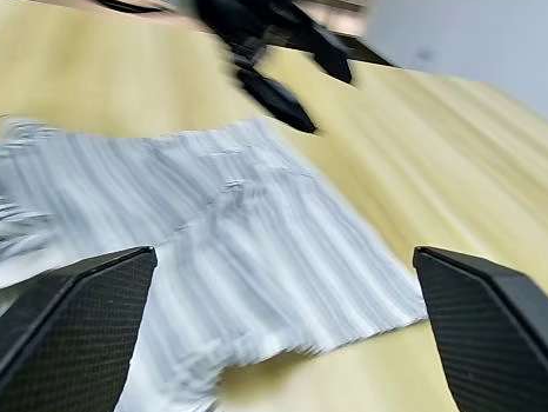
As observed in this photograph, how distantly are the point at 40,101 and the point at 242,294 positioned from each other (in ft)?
1.04

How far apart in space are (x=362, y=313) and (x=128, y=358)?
0.22 metres

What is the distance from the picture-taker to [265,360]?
0.22 metres

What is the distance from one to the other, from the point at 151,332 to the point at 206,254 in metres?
0.07

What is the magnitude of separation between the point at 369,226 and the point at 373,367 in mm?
155

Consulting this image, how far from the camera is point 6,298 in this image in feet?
0.69

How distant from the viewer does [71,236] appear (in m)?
0.26

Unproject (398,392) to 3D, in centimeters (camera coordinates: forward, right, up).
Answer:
(22.8, 8.3, -12.5)

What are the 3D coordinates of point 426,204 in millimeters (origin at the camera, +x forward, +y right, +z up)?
(419, 181, 2)

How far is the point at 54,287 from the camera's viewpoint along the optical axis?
0.07 metres

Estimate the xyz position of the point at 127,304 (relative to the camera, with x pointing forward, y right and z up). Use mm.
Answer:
(87, -35, -24)

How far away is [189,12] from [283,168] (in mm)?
172

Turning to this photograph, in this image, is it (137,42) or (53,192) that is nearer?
(53,192)

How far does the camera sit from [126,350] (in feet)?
0.28

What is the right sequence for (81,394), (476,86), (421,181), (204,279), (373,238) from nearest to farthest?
(81,394) < (204,279) < (373,238) < (421,181) < (476,86)

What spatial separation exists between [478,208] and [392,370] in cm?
28.6

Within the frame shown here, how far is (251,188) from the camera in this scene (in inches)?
14.17

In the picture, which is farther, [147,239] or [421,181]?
[421,181]

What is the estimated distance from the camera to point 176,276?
25.6 centimetres

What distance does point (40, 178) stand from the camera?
29.6 centimetres

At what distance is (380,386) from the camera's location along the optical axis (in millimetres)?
228

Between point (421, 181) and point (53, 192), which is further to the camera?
point (421, 181)

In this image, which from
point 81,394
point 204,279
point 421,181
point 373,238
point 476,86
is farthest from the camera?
point 476,86
